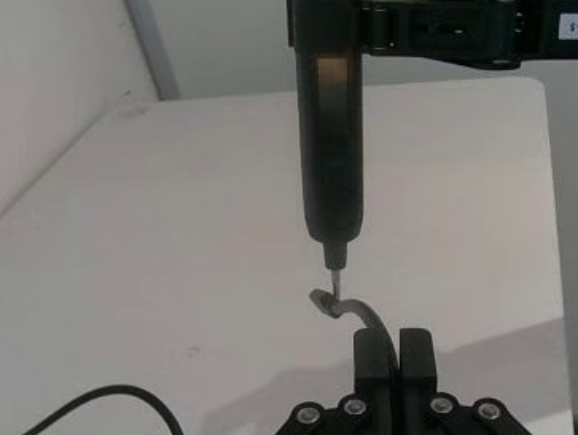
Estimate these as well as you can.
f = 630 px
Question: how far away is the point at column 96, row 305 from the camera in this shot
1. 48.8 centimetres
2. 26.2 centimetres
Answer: 1

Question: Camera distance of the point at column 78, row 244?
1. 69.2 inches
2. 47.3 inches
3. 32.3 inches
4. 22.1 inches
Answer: 4

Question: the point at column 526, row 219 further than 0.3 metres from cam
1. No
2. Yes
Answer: 2

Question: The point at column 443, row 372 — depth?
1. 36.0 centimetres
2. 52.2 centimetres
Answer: 1

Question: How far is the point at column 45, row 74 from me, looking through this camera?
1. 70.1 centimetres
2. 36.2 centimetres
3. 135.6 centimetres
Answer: 1

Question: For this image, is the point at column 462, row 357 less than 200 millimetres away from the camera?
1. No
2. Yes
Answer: 1

